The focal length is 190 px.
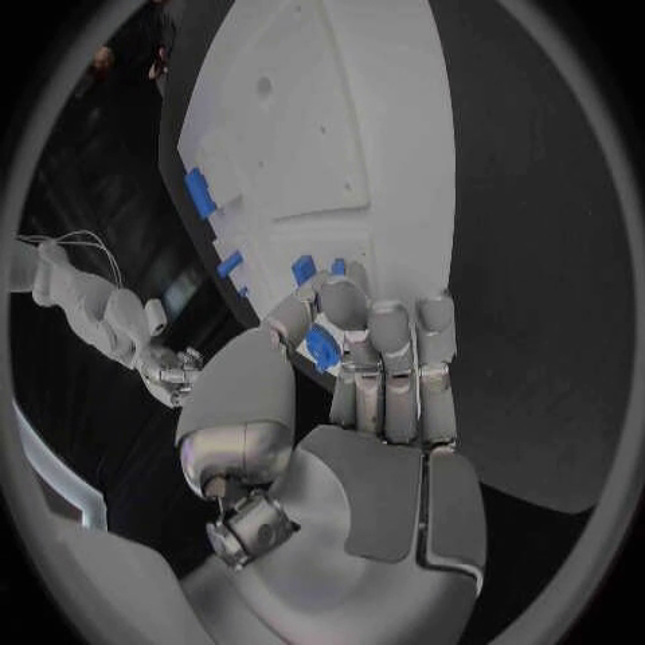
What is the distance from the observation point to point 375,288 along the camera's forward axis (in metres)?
0.135

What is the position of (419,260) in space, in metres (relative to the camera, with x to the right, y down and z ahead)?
(0.058, -0.031, 0.103)

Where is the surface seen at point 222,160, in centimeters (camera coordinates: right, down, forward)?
(-11.1, -14.0, 15.1)

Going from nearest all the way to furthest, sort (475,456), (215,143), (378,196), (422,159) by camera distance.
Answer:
1. (422,159)
2. (378,196)
3. (215,143)
4. (475,456)

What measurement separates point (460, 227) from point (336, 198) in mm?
74

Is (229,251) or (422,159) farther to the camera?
(229,251)

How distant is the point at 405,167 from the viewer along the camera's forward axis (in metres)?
0.077

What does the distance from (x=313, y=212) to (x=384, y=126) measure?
78 mm

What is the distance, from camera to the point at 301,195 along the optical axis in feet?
0.403

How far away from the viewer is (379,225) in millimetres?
108

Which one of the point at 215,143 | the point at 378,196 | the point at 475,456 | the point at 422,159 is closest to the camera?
the point at 422,159

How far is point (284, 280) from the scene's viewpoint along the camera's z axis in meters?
0.227

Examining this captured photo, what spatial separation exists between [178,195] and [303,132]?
0.550 meters

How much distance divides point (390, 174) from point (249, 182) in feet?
0.464

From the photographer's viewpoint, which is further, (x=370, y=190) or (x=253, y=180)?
(x=253, y=180)

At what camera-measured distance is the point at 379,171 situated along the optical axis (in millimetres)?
87

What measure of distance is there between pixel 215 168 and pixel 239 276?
16.5 cm

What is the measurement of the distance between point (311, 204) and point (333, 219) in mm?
19

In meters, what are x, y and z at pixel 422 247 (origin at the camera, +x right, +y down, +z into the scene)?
(0.058, -0.036, 0.098)

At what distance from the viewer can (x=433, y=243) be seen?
91 millimetres

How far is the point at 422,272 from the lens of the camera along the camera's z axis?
0.107 m

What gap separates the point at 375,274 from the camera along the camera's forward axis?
0.129 m
